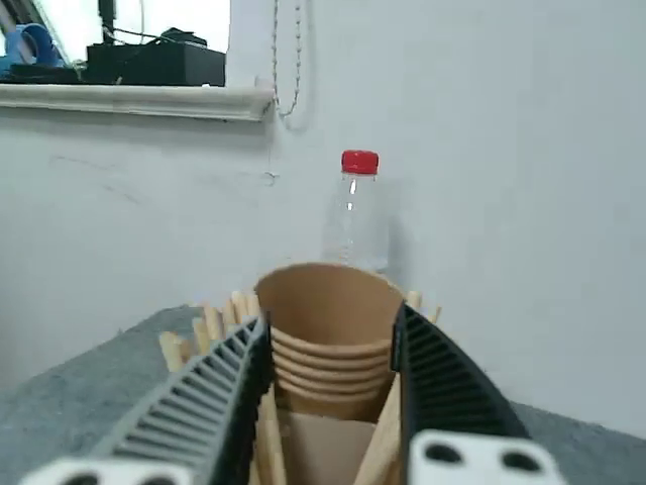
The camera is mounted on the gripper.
In this picture, how far from the camera is the point at (273, 81)?
0.538 m

The point at (179, 171): how much farther than the point at (486, 254)?
0.170 m

Length of the straight line joining the point at (486, 254) and the point at (607, 234)?
0.103 m

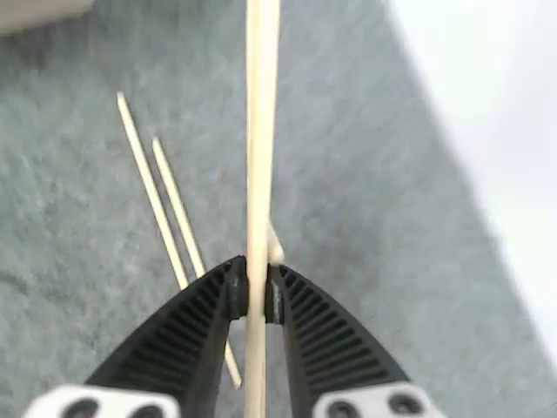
In this picture, how far from the camera is the point at (418, 189)?
0.403 m

The point at (46, 358): how much farther than the point at (291, 315)?
0.152 m

Length of the straight line joining the point at (137, 186) and the point at (197, 23)?
0.131 m

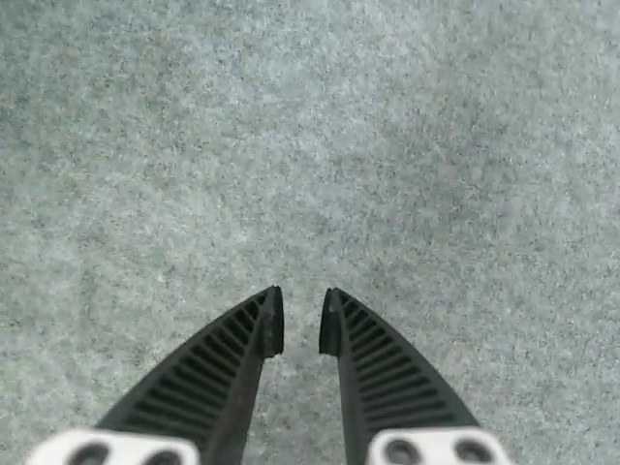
In this picture, how far from the camera is the point at (440, 316)?
0.286 m

Length of the straight line joining the point at (71, 99) and the point at (449, 121)?
0.218 m

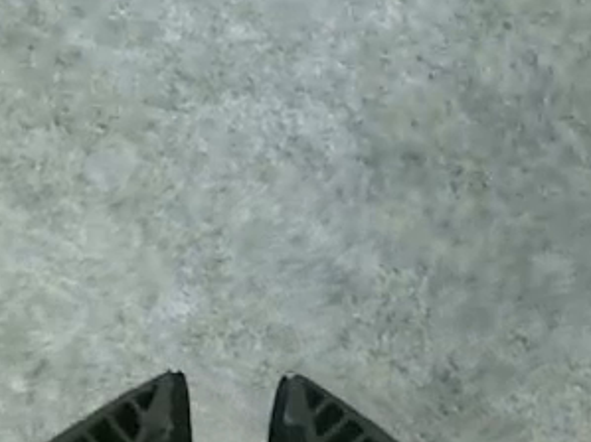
In this picture, how far from the camera is the point at (131, 26)?
0.254 m

Length of the straight line joining the point at (558, 162) and the point at (572, 20)?
0.043 m

